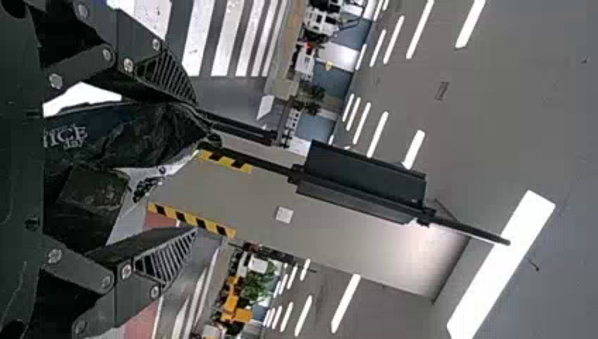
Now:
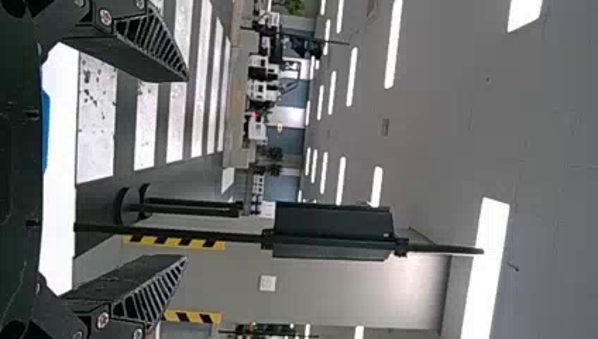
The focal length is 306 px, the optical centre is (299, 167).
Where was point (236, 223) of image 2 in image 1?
[267, 151]
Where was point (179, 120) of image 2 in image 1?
[231, 34]
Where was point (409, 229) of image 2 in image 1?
[435, 201]
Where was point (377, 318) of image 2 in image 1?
[376, 273]
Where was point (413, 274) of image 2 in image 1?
[427, 244]
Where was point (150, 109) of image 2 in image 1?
[204, 15]
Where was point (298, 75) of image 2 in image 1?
[362, 12]
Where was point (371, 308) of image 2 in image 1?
[374, 263]
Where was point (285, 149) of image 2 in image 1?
[328, 89]
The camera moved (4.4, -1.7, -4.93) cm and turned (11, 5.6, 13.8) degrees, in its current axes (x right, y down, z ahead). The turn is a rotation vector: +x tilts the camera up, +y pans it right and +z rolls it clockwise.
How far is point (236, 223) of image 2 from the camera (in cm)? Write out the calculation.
Same point in image 1: (267, 151)
Lens distortion: small
Corrected for the turn = (267, 151) rotated by (-11, -5.6, -13.8) degrees = (240, 222)
Shift in x = 240 − 236 = 4 px, too small to triangulate
Estimated depth ≈ 255.9 cm
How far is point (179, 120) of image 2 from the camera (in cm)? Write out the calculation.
Same point in image 1: (231, 34)
Lens distortion: small
Corrected for the turn = (231, 34) rotated by (-11, -5.6, -13.8) degrees = (181, 118)
Shift in x = 181 − 179 = 2 px, too small to triangulate
Estimated depth ≈ 341.5 cm
